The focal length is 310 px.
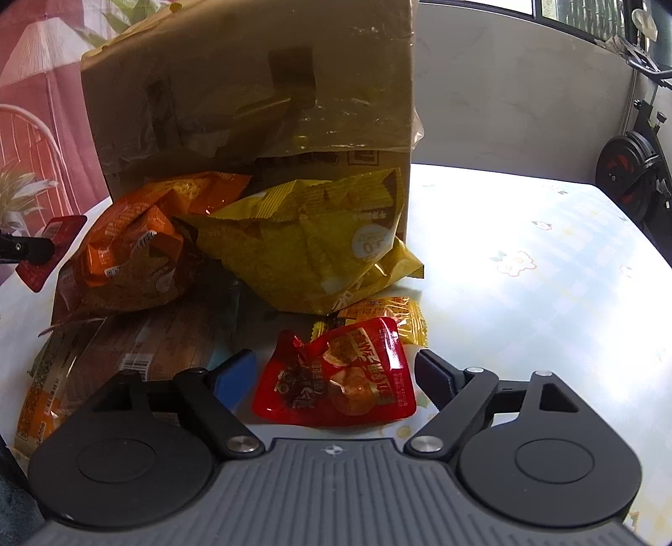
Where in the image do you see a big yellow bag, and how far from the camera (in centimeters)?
(303, 244), 15.0 centimeters

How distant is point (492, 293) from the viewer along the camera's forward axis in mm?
214

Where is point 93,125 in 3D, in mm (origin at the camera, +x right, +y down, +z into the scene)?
(-231, -147, 209)

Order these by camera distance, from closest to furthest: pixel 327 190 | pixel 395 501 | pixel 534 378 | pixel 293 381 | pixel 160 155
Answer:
pixel 395 501 < pixel 534 378 < pixel 327 190 < pixel 293 381 < pixel 160 155

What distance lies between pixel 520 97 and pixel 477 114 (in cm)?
26.1

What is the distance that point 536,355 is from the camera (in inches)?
6.52

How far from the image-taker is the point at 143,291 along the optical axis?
0.135m

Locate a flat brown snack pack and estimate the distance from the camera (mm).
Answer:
(139, 349), 135 mm

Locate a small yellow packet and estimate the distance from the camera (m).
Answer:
(388,311), 0.191 m

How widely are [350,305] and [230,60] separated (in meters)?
0.180

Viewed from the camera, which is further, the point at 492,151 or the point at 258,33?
the point at 492,151

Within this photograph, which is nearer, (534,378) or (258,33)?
(534,378)

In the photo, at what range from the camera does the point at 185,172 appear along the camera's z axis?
21.6 centimetres

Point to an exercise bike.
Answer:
(630, 168)

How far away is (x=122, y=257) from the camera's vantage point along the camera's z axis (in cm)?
12.4

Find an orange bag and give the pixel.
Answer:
(135, 252)

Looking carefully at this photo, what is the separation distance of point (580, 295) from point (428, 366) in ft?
0.620

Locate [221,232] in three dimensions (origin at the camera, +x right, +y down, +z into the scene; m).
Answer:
(-0.058, -0.024, 0.154)

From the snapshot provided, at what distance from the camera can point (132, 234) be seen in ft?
0.418

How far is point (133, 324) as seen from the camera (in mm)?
154

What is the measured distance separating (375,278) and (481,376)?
0.114 metres

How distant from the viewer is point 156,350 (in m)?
0.134
